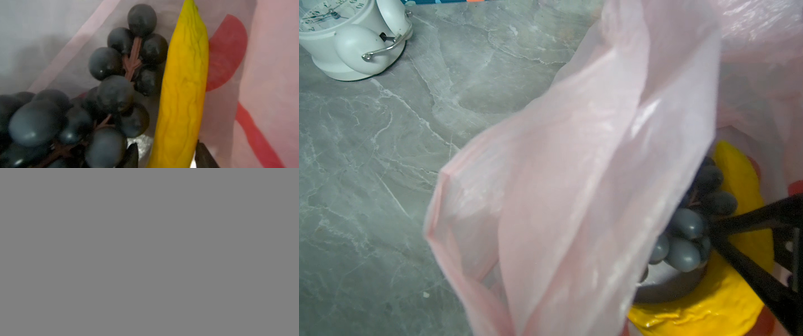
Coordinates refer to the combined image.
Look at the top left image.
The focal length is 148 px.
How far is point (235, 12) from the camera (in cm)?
9.8
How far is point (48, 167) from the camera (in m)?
0.072
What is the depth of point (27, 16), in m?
0.107
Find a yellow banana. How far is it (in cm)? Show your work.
Position in the image: (187, 66)
Endpoints: (160, 99), (202, 109)
Apparent size = sqrt((202 - 160)**2 + (109 - 99)**2) = 43 px
True size ~ 2.3 cm
Depth = focal length * true size / apparent size = 148 * 2.3 / 43 = 7.9 cm
